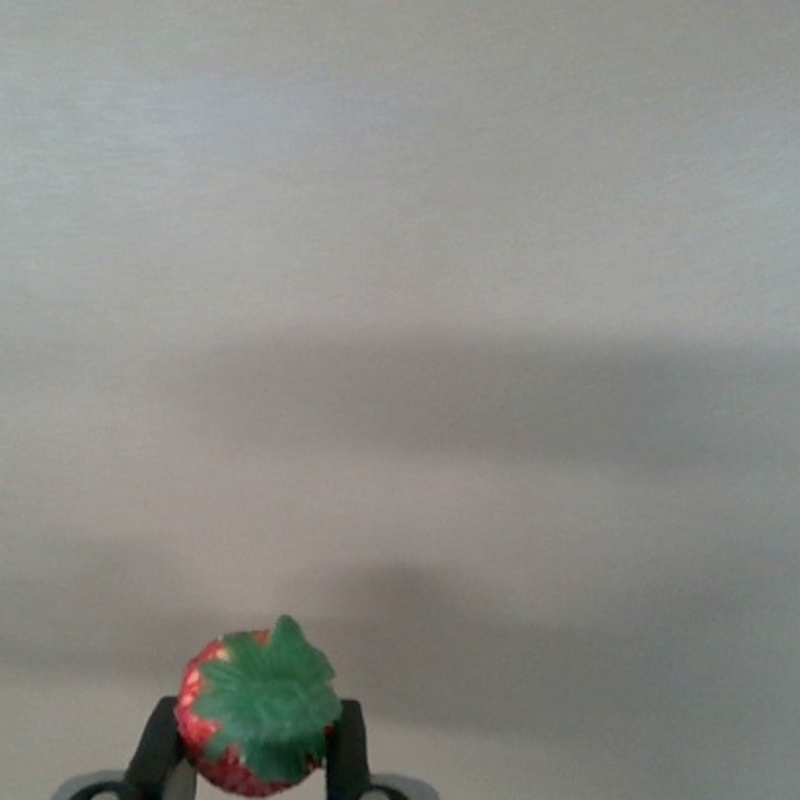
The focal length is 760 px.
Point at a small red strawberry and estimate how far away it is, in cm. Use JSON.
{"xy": [257, 709], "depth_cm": 13.6}
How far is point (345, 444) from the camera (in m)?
0.204
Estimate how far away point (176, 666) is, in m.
0.224
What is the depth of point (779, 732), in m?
0.222
